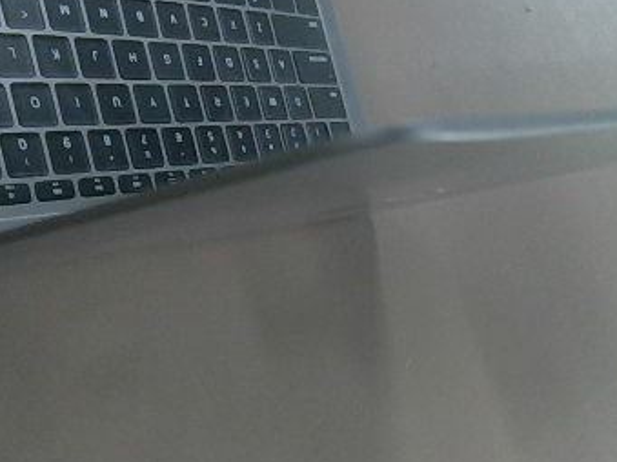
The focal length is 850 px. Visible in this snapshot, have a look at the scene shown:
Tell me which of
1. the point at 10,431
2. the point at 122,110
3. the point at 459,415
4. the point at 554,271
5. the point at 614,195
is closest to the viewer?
the point at 10,431

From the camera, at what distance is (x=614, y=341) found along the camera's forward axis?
0.650m

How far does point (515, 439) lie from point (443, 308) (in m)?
0.096

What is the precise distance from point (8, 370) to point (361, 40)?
11.73 inches

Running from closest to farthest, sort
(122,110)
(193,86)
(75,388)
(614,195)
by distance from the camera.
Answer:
(75,388) → (122,110) → (193,86) → (614,195)

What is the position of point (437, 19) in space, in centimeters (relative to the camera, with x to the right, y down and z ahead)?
(8.1, -13.5, 57.2)

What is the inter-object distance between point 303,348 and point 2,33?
0.624 ft

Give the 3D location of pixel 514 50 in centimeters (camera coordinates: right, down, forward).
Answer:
(14.6, -12.9, 64.7)

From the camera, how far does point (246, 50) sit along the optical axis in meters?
0.404

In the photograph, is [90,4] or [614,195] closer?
[90,4]

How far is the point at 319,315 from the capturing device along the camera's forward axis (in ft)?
1.345

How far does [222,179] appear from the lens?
11.2 centimetres

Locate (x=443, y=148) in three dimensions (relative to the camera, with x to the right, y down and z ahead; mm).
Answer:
(17, -11, 114)

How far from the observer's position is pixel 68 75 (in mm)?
321

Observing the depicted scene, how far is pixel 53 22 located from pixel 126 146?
5.4cm

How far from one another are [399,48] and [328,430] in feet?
0.807

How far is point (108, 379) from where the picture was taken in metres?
0.309

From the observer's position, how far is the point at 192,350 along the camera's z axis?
1.128 ft

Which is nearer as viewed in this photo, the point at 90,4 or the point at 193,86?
the point at 90,4

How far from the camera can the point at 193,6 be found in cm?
38.5

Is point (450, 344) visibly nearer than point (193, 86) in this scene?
No

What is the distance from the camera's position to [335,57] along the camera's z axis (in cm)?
45.9
